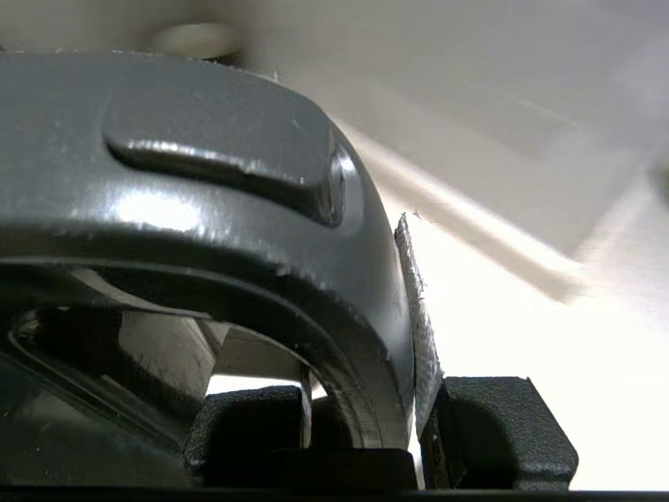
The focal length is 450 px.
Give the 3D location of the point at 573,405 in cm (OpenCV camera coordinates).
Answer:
(21.5, 13.9, 41.5)

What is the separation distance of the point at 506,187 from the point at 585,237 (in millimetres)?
109

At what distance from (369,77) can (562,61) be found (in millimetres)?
187

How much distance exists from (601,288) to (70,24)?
61.5 centimetres

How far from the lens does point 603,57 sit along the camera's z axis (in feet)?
1.47

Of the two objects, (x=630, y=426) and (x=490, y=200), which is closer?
(x=630, y=426)

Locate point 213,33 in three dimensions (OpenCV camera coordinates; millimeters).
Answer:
(-136, -244, 502)

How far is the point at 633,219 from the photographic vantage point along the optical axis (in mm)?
564

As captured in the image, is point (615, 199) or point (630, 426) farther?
point (615, 199)

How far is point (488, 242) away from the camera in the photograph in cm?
53.5

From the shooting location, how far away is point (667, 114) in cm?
49.7

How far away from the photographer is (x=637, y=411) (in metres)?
0.42

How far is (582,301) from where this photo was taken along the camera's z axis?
1.620ft

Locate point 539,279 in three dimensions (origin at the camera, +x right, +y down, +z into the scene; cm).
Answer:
(22.4, 3.1, 50.7)

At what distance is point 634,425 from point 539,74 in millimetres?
341

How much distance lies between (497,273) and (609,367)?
0.14 metres

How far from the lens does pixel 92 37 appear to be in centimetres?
44.5

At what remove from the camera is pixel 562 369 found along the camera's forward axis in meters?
0.43

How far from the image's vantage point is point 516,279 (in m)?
0.50

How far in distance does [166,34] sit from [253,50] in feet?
0.31
